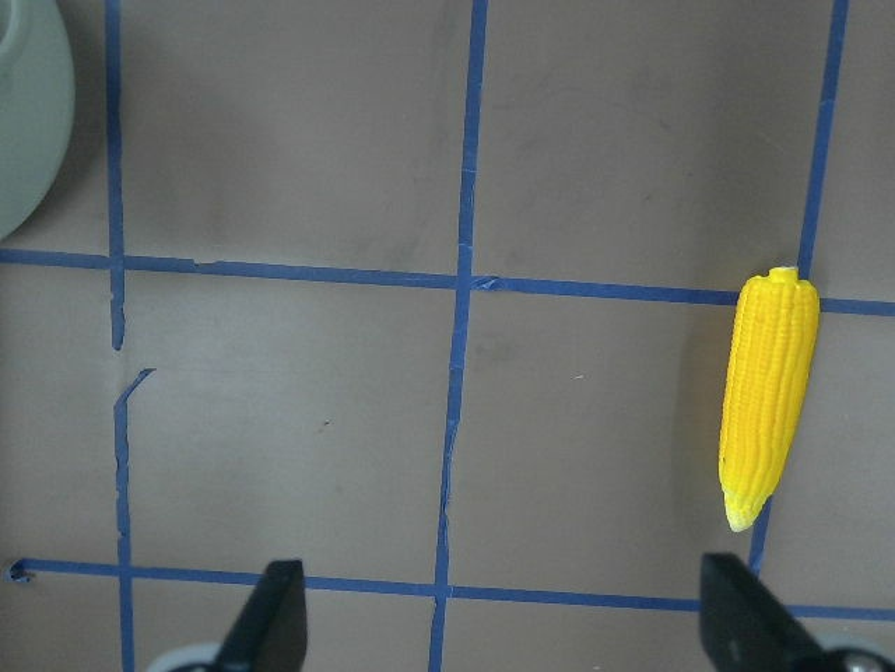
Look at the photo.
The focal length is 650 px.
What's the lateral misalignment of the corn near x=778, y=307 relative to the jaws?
right: 0.195 m
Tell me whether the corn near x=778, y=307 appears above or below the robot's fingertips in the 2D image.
above
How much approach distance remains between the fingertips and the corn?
approx. 0.263 m
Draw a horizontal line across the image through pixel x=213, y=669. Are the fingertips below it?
no
